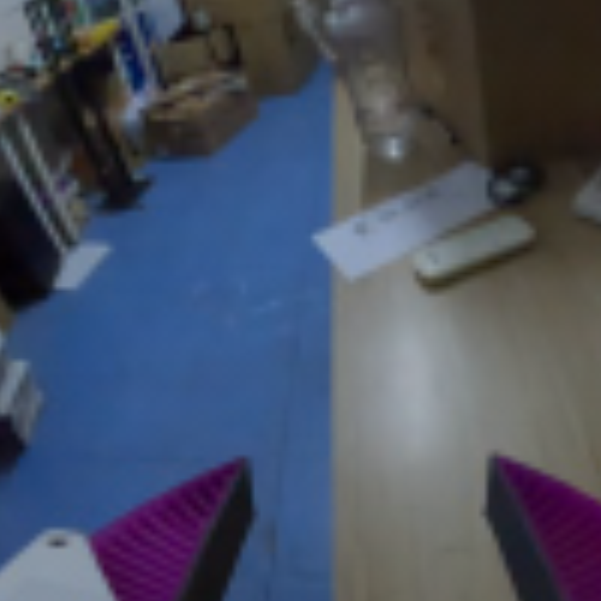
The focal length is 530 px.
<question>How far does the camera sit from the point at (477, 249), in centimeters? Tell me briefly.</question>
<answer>46.4 cm.</answer>
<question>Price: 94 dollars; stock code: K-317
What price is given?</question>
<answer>The price given is 94 dollars.</answer>
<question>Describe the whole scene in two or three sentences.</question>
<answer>A gripper with two purple, ribbed fingers reaches over the edge of a light wooden table that holds a clear bottle-like object, a strip of white paper with dark markings, a pale rounded bar-shaped object and a small black item. Beyond the table edge is a blue floor, with cardboard boxes at the back and cluttered furniture along the left side.</answer>
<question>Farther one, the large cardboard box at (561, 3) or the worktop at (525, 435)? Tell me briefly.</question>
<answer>Looks like the large cardboard box.</answer>
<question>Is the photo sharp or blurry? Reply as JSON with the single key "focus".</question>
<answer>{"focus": "blurry"}</answer>
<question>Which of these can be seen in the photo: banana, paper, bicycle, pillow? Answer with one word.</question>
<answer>Paper</answer>
